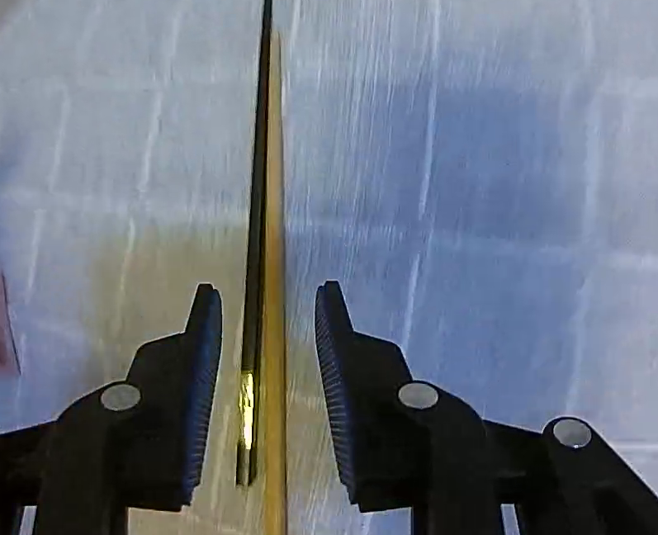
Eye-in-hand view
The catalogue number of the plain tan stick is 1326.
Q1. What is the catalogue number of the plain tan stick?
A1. 1326

Q2. distance camera the point near (483, 144)
Measure in cm. Digits only.
A2. 19.6

Q3. Give me the depth of the surface at (286, 504). Measure in cm. Digits only.
A3. 20.6

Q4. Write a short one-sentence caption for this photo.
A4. A black gripper reaches toward two thin sticks lying side by side on a pale checked surface.

Q5. depth from camera for the surface at (272, 39)
Measure in cm. Digits only.
A5. 22.7

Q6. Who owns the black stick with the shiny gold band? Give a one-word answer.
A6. Unknown

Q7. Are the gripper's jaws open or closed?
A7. Open

